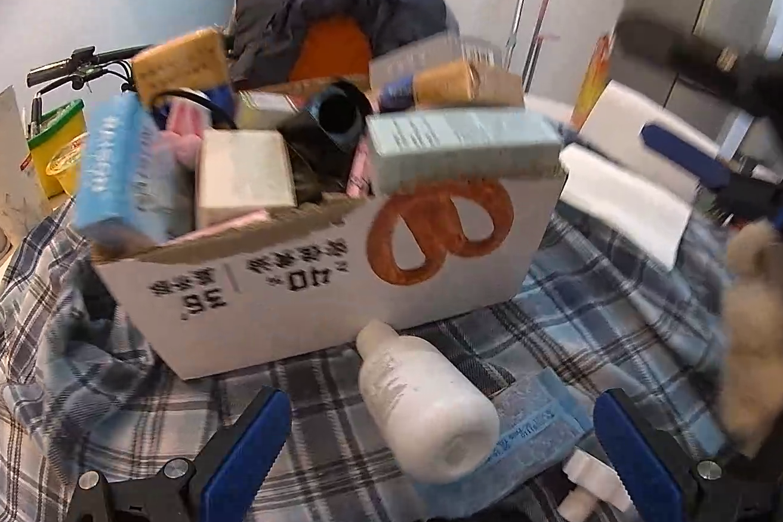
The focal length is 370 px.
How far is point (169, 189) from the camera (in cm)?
12.8
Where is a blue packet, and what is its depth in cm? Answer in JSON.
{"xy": [533, 430], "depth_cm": 15.2}
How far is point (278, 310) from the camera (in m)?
0.154
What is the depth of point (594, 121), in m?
0.313
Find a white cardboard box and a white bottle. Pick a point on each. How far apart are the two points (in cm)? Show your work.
White cardboard box: pixel (323, 288), depth ≈ 15.6 cm
White bottle: pixel (425, 408), depth ≈ 11.7 cm
Offset across the image ≈ 6.1 cm
Depth offset = 15.6 - 11.7 = 3.9 cm
Straight-line distance = √(offset across the image² + depth offset²) = √(6.1² + 3.9²) = 7.2 cm
